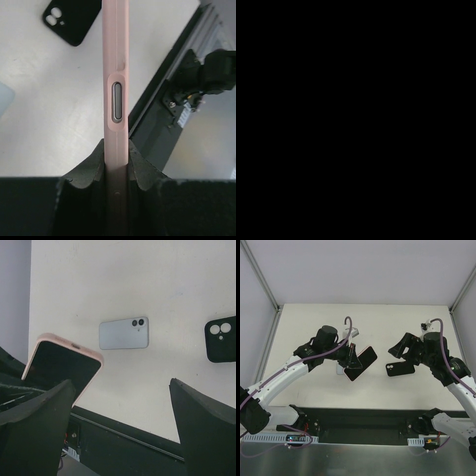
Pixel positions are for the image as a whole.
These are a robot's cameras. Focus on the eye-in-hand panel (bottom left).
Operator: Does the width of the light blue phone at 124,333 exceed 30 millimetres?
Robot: yes
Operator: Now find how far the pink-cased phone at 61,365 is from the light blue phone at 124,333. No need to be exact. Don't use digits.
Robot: two hundred forty-eight millimetres
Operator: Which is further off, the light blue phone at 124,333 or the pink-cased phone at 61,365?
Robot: the light blue phone
